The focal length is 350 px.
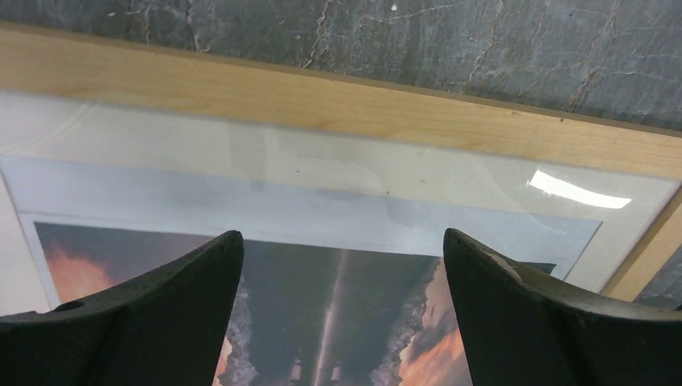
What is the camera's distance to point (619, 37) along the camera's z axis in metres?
0.148

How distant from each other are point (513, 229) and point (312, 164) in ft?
0.390

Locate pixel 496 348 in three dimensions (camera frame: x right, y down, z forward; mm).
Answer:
(42, 43, 97)

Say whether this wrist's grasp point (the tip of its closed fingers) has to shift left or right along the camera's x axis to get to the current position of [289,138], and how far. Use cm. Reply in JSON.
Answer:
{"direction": "left", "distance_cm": 2.4}

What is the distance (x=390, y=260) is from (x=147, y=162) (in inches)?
5.38

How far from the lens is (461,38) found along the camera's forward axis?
142 millimetres

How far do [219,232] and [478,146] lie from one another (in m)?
0.140

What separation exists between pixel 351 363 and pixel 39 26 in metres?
0.246

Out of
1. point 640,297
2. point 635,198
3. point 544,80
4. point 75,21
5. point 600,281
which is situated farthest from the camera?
point 640,297

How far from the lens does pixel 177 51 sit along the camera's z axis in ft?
0.447

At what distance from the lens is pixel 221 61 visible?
137mm

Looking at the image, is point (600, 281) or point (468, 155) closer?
point (468, 155)

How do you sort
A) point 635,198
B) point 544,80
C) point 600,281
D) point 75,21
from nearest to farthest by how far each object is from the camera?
point 75,21, point 544,80, point 635,198, point 600,281

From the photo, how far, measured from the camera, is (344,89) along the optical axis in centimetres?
14.3

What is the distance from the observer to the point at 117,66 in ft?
0.441

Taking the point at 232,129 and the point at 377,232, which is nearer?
the point at 232,129

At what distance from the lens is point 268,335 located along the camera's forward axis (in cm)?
22.6

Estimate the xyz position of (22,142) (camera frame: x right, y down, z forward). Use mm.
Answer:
(-143, -23, 152)

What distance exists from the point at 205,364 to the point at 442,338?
0.176 m

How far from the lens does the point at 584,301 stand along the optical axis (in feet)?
0.242

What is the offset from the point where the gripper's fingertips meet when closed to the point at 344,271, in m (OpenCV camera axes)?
(0.001, 0.027, 0.058)

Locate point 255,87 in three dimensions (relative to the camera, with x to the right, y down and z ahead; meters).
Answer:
(-0.037, -0.043, 0.141)

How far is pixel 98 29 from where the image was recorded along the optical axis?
13.1 centimetres

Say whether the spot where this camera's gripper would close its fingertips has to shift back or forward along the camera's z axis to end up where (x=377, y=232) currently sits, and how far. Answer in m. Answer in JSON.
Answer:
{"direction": "forward", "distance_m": 0.044}

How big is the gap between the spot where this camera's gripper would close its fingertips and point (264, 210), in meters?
0.053

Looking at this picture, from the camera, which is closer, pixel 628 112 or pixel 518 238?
pixel 628 112

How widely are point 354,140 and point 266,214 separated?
0.062 meters
